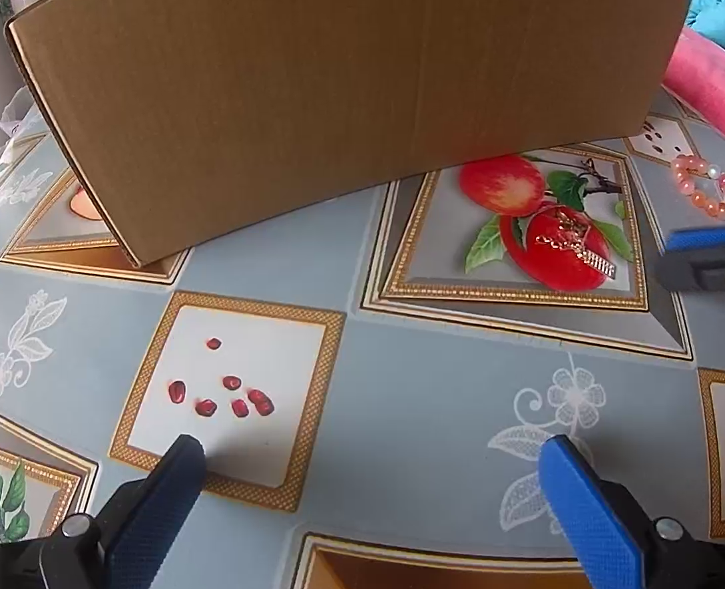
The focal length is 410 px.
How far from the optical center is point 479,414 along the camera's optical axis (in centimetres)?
11.5

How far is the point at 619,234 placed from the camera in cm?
15.7

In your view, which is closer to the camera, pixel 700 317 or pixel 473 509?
pixel 473 509

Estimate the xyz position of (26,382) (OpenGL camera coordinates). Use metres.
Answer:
(-0.138, -0.032, -0.122)

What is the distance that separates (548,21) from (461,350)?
0.439 ft

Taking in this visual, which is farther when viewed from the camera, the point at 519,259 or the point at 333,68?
the point at 519,259

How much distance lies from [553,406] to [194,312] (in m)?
0.126

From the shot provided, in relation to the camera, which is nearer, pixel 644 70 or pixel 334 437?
pixel 334 437

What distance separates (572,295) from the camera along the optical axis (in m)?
0.139

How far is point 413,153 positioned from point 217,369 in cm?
11.4

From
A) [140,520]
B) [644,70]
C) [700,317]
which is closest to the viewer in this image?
[140,520]

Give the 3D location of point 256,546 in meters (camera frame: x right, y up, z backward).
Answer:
(-0.029, -0.068, -0.094)

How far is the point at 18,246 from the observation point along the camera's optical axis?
6.57 inches

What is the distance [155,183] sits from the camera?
0.124 m

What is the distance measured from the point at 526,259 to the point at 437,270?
0.120 ft

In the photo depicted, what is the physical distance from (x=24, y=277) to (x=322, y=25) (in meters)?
0.179

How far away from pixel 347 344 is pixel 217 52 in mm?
99

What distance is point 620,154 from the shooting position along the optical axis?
194 mm

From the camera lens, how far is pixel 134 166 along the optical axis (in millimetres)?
115

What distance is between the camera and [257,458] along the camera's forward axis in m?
0.109

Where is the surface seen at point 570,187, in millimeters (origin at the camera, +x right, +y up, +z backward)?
(99, 53, -174)

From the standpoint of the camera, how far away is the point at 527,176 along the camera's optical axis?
17.7cm

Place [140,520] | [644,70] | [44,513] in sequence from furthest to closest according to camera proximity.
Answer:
[644,70] > [44,513] > [140,520]
